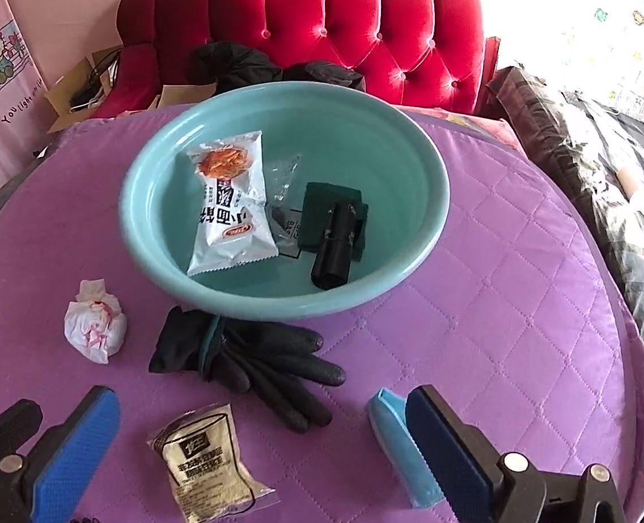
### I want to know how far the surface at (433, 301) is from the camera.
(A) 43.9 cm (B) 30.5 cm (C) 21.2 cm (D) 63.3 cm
B

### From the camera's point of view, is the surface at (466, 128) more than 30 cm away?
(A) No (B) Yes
B

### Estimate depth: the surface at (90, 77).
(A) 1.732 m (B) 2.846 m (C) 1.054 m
C

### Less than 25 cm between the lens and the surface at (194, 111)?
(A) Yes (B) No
B

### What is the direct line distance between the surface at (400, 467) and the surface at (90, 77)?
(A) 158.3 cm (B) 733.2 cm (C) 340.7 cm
A

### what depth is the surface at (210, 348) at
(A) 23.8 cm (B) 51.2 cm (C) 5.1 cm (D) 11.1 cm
A

